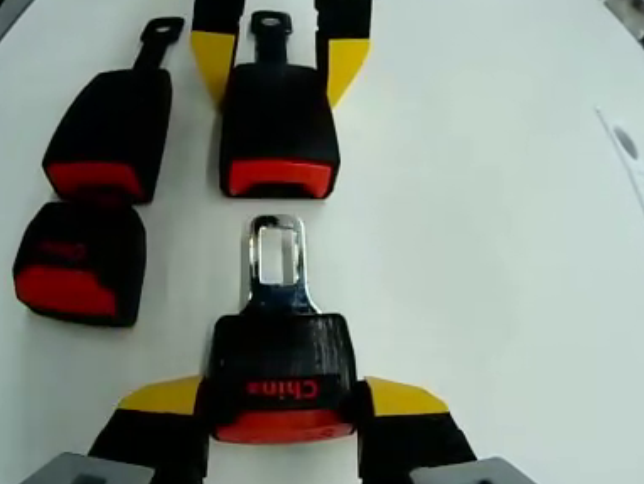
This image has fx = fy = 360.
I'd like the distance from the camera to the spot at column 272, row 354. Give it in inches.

I'd say 4.6 inches.

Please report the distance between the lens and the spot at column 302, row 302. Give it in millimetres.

145 millimetres, roughly.

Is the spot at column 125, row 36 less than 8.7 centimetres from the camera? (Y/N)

N

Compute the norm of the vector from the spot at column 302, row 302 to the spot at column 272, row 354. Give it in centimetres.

Looks like 3.3 centimetres.

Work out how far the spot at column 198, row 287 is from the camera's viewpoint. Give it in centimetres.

It's roughly 14.5 centimetres from the lens.

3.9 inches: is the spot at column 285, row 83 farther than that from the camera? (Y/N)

Y

